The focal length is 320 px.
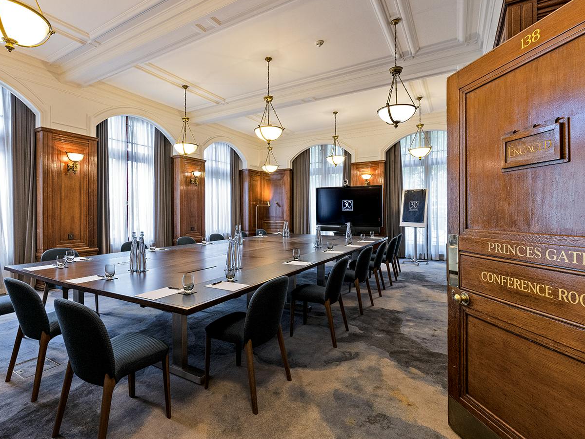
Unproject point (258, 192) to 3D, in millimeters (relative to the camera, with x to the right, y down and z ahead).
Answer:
(-1110, -872, 10054)

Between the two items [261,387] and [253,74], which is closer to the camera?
[261,387]

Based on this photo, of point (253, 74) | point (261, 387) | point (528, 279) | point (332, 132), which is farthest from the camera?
point (332, 132)

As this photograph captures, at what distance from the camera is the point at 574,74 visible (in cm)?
130

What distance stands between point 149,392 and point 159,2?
3.88 meters

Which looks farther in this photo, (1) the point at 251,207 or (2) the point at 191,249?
(1) the point at 251,207

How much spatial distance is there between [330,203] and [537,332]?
7.93m

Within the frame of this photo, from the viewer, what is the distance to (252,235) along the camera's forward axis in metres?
9.81

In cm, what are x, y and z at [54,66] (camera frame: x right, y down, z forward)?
(-374, -241, 469)

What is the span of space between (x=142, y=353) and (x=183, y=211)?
5761 mm

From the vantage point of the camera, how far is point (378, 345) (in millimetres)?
3105

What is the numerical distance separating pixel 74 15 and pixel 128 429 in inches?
172

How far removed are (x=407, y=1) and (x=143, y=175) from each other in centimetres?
559

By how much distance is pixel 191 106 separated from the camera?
680 cm

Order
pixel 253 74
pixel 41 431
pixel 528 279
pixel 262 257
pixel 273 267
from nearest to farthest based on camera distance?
pixel 528 279 → pixel 41 431 → pixel 273 267 → pixel 262 257 → pixel 253 74

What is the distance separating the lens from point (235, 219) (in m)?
9.35

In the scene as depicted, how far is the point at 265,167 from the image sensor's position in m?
8.05

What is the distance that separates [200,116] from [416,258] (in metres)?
6.26

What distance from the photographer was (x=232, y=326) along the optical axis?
2.25m

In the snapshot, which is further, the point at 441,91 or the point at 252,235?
the point at 252,235

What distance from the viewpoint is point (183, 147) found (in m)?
5.75

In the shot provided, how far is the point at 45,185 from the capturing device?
4673mm

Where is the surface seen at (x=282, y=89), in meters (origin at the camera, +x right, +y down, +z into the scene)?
(-0.22, -2.45, 5.98)
